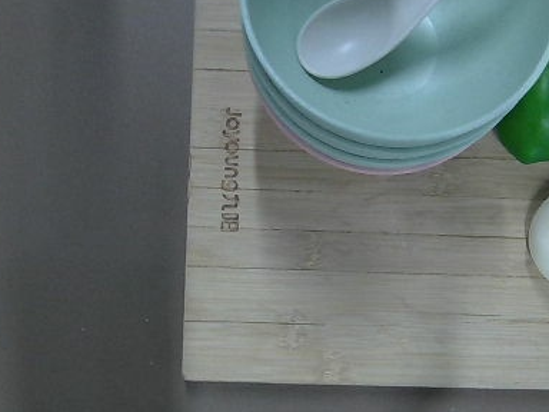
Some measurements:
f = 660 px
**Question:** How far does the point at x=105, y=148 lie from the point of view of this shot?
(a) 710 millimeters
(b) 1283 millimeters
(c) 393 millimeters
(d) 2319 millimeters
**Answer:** c

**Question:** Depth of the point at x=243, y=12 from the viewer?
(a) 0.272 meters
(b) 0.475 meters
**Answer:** a

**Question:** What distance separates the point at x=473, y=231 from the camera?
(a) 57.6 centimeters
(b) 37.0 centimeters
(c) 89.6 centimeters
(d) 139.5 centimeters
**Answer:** b

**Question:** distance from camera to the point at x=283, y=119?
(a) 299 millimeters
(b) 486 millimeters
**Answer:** a

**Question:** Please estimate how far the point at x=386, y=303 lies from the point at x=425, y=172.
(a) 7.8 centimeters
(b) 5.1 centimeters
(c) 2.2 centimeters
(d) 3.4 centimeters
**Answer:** a

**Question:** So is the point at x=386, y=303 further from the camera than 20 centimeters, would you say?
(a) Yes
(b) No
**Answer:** a

